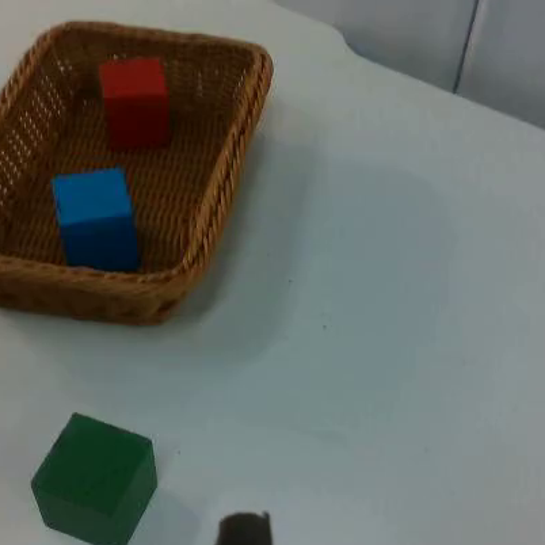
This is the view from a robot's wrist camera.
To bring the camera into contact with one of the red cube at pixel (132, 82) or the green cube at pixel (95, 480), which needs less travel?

The green cube

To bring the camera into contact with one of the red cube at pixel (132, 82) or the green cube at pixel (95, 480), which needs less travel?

The green cube

